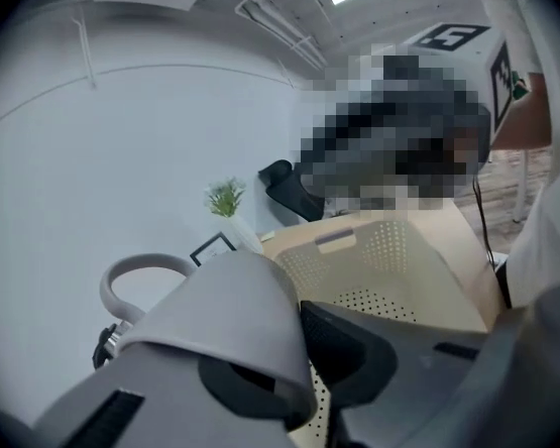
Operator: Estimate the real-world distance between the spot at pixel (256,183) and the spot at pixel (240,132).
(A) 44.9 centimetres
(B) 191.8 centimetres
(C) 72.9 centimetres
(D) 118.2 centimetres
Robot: A
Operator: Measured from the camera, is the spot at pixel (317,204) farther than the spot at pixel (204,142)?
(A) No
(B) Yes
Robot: B
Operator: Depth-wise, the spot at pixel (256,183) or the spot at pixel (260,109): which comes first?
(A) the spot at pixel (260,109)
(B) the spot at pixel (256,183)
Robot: B
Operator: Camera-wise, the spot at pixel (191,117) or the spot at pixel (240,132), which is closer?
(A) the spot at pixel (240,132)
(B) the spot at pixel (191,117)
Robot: B
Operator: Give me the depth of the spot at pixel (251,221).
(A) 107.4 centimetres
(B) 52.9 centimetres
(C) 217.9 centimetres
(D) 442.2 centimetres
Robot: A
